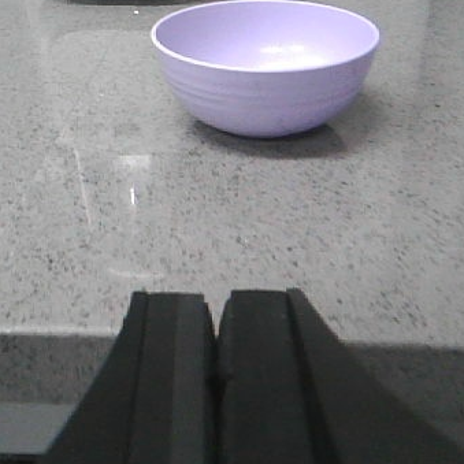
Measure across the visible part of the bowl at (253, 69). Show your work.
Actual size ≈ 11.5 cm
Endpoints: (162, 69), (368, 69)
Size in the image = 368 - 162 = 206 px
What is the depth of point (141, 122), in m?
0.430
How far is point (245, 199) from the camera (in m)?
0.346
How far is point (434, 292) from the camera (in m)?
0.281
